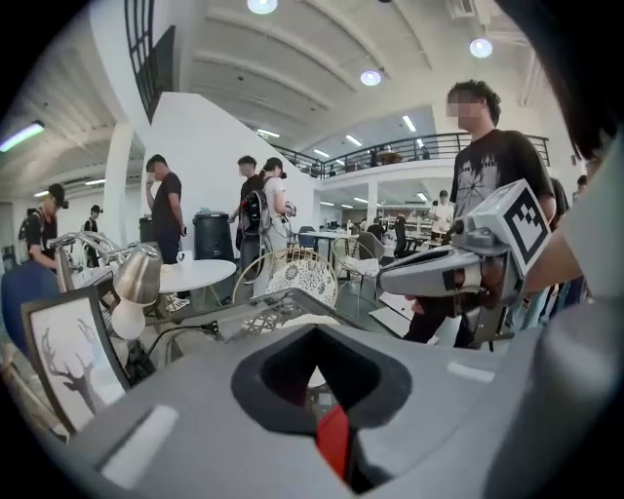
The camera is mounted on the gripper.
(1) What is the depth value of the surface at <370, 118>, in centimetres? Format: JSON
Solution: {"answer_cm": 382.6}
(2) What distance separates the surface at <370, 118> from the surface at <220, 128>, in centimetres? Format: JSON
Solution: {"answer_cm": 466.7}
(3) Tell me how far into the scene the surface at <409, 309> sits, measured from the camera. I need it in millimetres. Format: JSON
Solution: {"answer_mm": 1359}
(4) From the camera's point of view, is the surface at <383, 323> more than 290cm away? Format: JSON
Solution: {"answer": false}
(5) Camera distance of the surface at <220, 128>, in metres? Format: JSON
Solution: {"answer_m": 2.153}
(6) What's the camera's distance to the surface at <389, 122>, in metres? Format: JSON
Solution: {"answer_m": 3.936}
